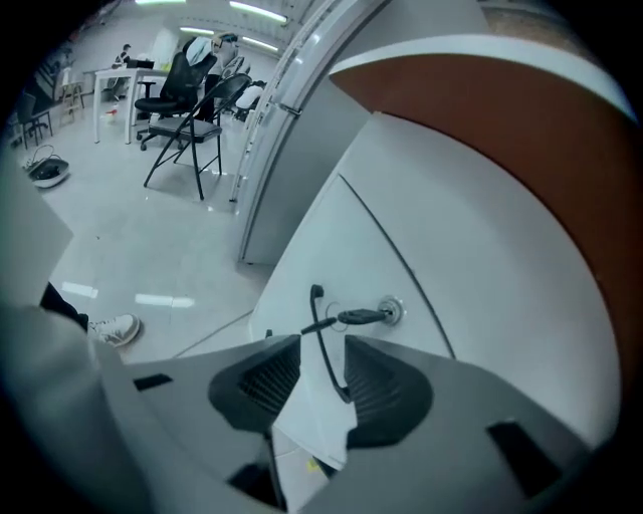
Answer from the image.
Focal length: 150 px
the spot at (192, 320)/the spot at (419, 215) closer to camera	The spot at (419, 215).
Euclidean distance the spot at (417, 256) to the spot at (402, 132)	97 millimeters.
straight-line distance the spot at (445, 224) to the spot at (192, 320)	734 millimeters.
